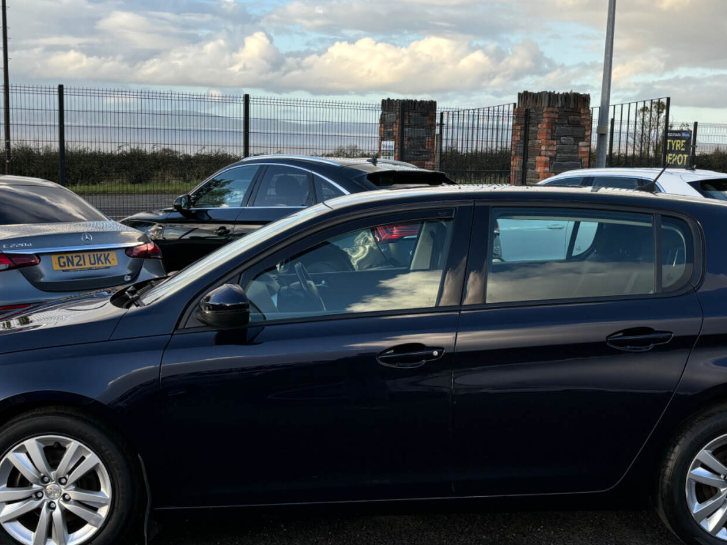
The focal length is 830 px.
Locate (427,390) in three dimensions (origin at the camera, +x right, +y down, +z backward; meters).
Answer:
(0.26, 0.47, -3.32)

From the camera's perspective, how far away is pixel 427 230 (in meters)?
3.53

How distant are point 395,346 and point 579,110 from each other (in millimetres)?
14717

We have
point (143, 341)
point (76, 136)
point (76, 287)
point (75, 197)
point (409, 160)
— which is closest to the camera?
point (143, 341)

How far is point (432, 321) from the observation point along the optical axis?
11.1 feet

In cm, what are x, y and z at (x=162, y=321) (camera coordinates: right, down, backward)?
(-82, 20, -343)

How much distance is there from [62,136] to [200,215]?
697 cm

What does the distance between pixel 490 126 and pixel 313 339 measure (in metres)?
15.3

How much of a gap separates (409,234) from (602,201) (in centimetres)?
87

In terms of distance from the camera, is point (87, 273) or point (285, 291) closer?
point (285, 291)

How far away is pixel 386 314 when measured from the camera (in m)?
3.40

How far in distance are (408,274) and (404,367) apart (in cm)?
40

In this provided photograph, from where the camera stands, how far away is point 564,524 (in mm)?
3870

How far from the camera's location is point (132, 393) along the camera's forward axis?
3.35 m

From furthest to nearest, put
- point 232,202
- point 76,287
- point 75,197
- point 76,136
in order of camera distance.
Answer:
point 76,136
point 232,202
point 75,197
point 76,287

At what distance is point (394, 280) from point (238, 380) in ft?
2.47

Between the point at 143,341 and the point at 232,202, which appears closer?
the point at 143,341

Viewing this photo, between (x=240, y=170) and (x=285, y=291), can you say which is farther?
(x=240, y=170)

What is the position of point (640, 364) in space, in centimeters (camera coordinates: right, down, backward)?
(113, 37, -336)

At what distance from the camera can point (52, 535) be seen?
11.3 feet

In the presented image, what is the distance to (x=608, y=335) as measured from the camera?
3.37 m

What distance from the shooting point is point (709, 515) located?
3.43 meters

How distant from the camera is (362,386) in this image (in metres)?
3.32
